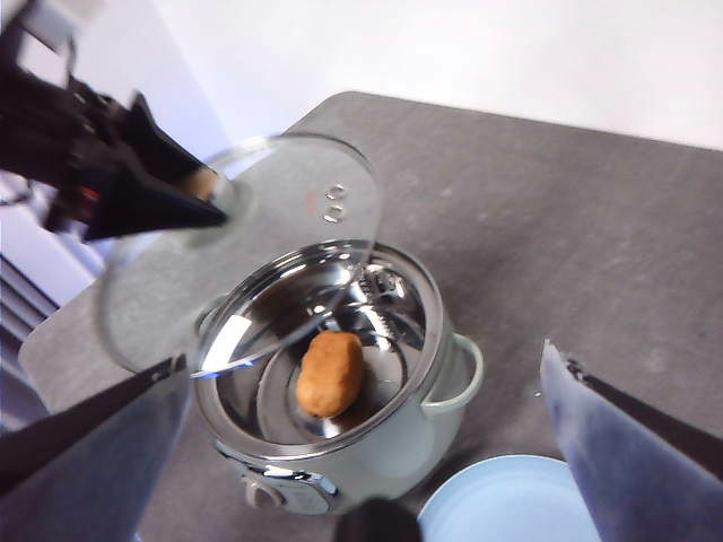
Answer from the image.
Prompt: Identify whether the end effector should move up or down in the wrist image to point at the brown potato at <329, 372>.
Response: down

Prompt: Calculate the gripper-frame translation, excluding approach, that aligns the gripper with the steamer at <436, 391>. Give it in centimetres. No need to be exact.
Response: 5 to the right, then 17 down

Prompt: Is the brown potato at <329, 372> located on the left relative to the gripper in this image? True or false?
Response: True

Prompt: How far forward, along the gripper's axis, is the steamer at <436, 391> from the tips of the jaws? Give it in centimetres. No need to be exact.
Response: 23

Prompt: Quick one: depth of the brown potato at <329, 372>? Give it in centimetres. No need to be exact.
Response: 47

